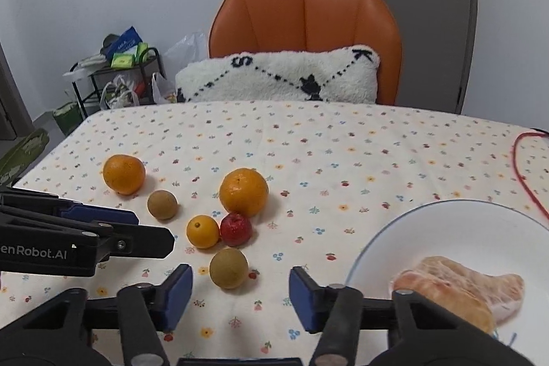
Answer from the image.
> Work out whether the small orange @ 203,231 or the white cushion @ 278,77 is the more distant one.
white cushion
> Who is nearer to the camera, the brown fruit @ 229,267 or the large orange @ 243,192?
brown fruit
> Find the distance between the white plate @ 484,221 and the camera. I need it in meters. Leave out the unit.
0.178
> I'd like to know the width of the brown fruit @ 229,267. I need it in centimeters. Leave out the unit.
2.6
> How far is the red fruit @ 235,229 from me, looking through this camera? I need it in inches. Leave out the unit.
9.1
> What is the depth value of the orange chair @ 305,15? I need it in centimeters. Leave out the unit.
71.4
